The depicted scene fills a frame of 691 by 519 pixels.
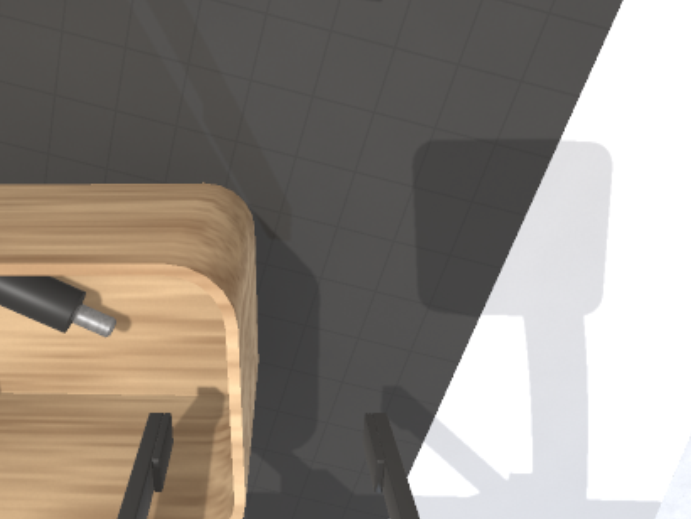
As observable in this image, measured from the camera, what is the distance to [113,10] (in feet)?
0.368

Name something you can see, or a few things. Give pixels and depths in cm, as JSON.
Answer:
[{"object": "plug", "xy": [44, 300], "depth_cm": 12.6}, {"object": "tray", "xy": [5, 388], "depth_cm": 14.8}]

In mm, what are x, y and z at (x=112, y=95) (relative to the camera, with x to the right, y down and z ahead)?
(-57, -40, 120)

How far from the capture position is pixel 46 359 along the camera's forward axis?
0.146m

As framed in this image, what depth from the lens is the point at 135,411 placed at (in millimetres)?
147

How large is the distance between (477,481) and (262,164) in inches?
4.79

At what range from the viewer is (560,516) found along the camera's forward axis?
7.50 inches

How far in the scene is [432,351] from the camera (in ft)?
0.523

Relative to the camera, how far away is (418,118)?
131 millimetres

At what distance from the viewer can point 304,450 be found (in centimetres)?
17.1

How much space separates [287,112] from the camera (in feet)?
0.416

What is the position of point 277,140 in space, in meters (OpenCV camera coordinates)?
(-0.017, -0.030, 0.129)
